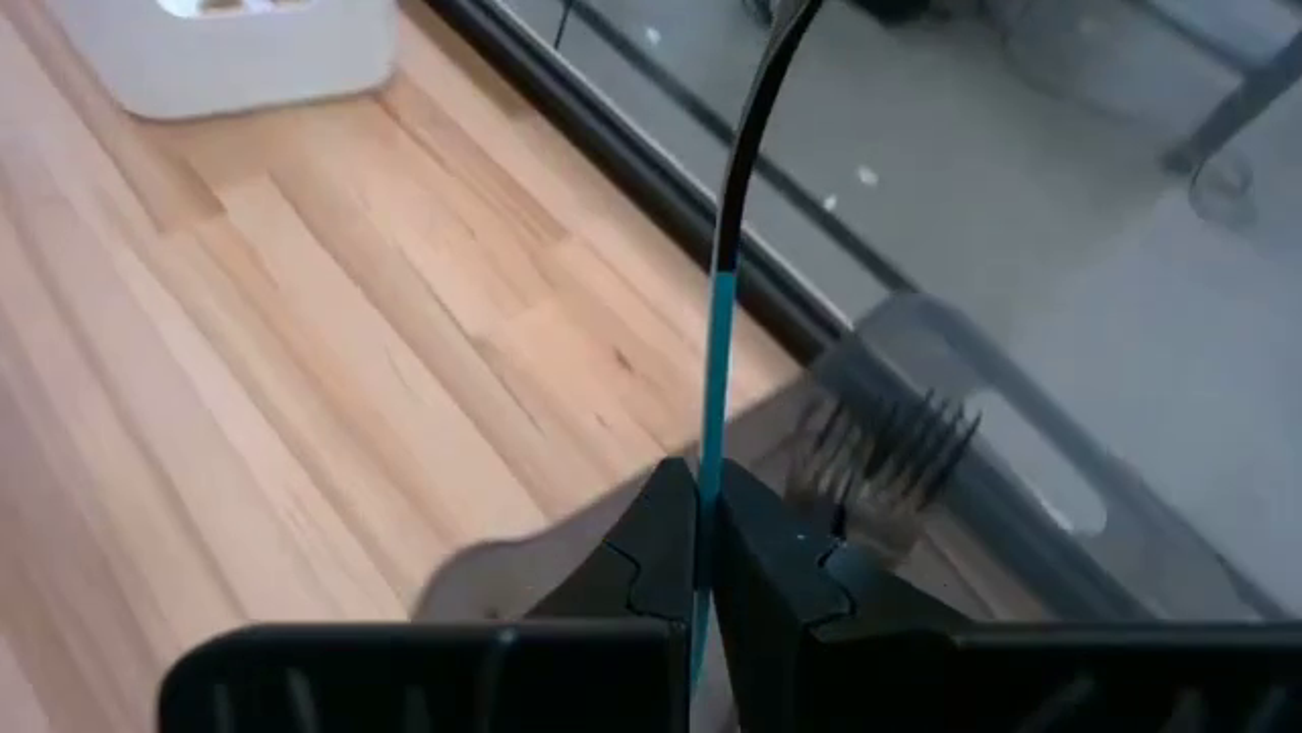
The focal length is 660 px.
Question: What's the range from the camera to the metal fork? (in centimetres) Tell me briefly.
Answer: About 24.9 cm from the camera.

